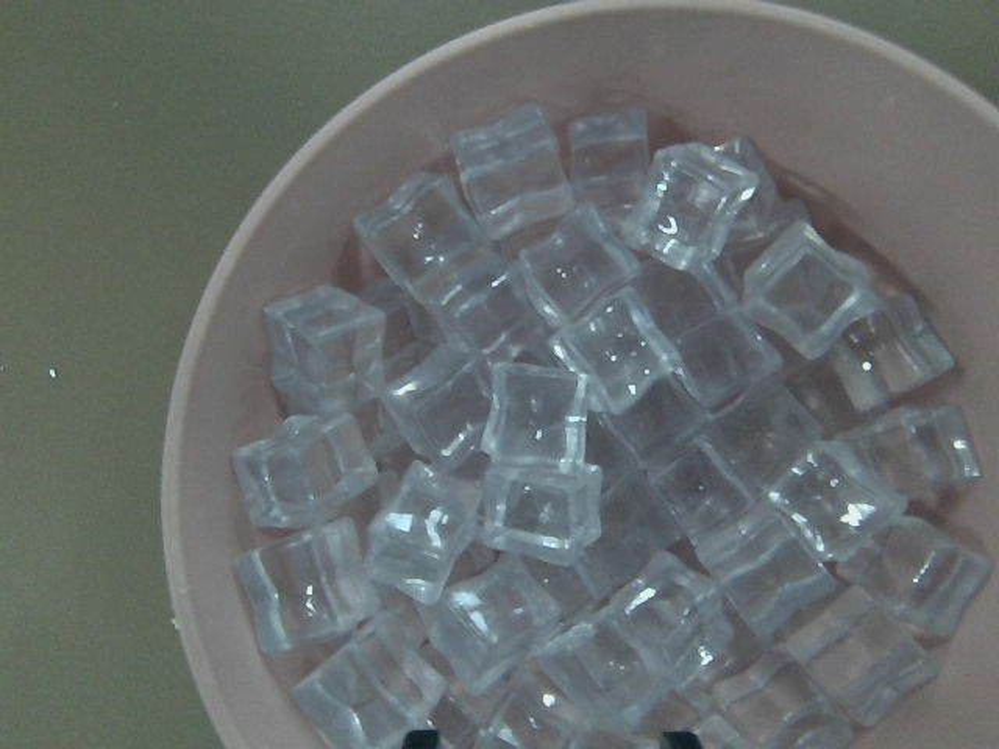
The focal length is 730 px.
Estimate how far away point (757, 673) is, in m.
0.178
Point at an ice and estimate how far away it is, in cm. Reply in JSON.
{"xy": [306, 585], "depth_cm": 16.0}
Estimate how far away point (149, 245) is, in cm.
26.0
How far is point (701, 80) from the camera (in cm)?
17.0
